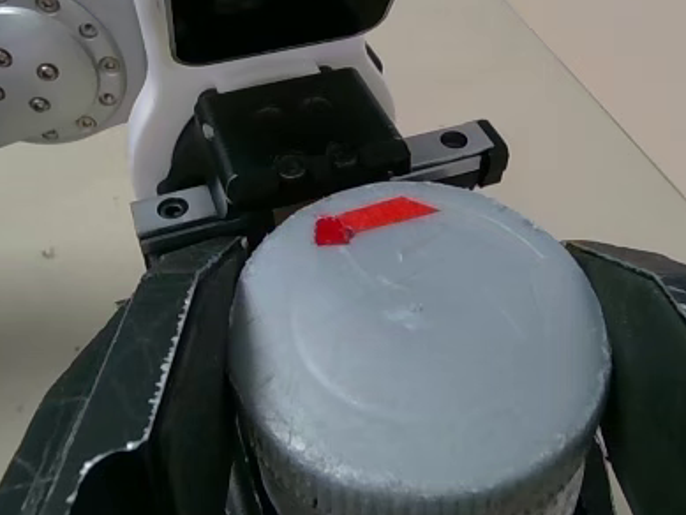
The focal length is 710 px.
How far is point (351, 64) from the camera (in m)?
0.154
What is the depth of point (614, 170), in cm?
41.5
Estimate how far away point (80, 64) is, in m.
0.202
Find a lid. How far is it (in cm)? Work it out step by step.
Position in the image: (413, 355)
Edges: (232, 328), (593, 431)
Apparent size = sqrt((593 - 232)**2 + (431 - 328)**2) = 375 px
True size ~ 4.4 cm
Distance = focal length * true size / apparent size = 710 * 4.4 / 375 = 8.3 cm
